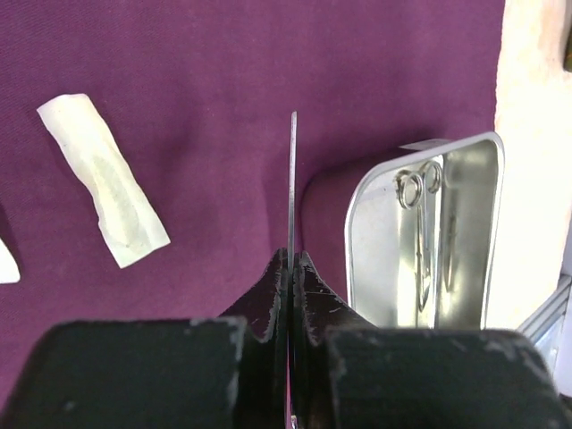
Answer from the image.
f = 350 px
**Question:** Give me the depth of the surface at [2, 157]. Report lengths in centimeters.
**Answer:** About 11.7 centimeters.

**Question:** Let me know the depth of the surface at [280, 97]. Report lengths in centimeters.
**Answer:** About 17.7 centimeters.

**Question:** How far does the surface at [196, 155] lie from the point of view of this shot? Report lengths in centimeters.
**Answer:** About 15.7 centimeters.

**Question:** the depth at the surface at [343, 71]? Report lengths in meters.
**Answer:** About 0.197 meters.

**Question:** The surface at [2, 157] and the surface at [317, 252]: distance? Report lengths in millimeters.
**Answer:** About 144 millimeters.

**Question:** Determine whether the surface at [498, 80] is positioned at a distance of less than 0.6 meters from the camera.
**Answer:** Yes.

